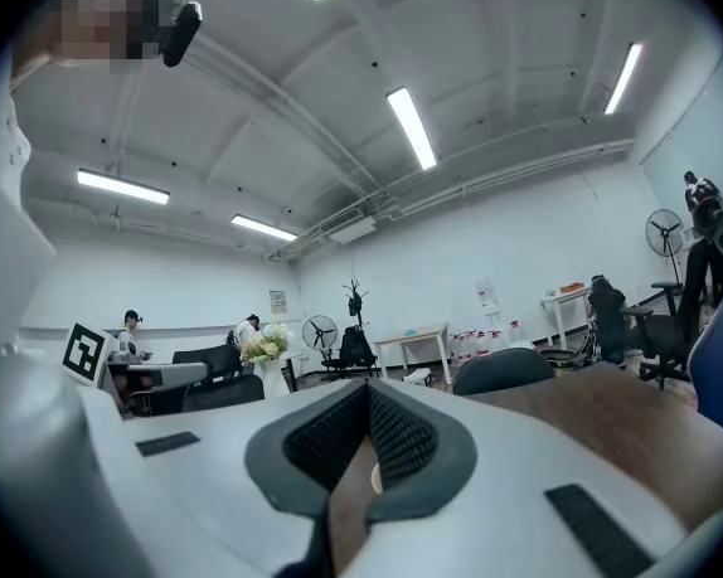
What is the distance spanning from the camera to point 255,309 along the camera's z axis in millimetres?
3625

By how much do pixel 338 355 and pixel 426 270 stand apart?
2475 mm

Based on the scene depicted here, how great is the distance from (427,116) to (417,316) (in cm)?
318.1

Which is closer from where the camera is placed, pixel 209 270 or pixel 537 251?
pixel 537 251

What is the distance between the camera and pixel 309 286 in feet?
15.06

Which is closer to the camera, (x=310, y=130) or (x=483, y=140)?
(x=310, y=130)

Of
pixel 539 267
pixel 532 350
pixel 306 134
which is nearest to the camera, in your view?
pixel 532 350

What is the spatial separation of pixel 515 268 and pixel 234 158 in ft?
14.19

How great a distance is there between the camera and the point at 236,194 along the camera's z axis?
8.321ft

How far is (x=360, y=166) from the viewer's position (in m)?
2.56

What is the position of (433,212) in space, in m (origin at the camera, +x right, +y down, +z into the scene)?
(1.321, -1.410, 3.186)

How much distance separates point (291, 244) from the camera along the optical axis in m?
4.04

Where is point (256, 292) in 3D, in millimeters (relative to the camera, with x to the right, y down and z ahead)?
(-2203, 87, 3730)

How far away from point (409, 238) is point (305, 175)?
211.0 centimetres

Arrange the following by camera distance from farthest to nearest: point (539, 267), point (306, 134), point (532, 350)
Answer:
point (539, 267) → point (306, 134) → point (532, 350)

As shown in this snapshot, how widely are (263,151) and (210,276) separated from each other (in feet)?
7.72

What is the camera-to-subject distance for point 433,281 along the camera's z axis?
3.10 metres

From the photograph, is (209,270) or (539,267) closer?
(539,267)

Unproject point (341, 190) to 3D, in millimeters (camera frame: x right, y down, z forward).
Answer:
(-362, -1753, 3156)

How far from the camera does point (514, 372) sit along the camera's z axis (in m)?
0.62

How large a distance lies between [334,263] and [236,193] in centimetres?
240.0

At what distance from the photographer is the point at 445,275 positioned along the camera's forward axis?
3010 millimetres

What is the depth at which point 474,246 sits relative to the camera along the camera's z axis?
9.110 ft
